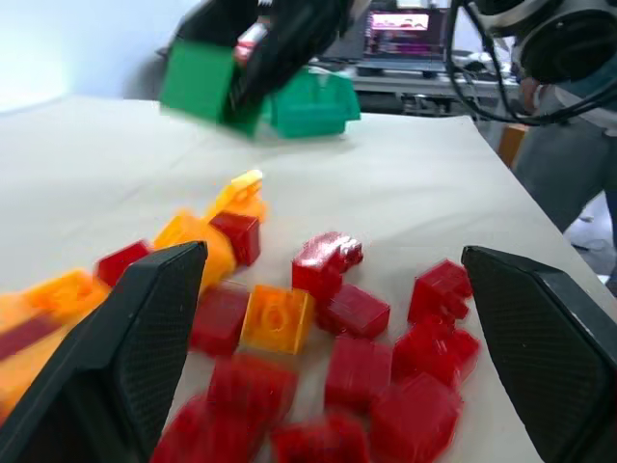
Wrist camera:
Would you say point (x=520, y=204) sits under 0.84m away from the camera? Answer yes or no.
yes
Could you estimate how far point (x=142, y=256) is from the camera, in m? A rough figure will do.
about 0.23m
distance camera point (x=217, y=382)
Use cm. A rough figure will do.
about 16cm
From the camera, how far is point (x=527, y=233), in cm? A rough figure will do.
about 34cm
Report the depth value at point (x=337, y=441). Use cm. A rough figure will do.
about 15cm
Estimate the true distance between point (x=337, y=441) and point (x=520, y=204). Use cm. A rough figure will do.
about 35cm
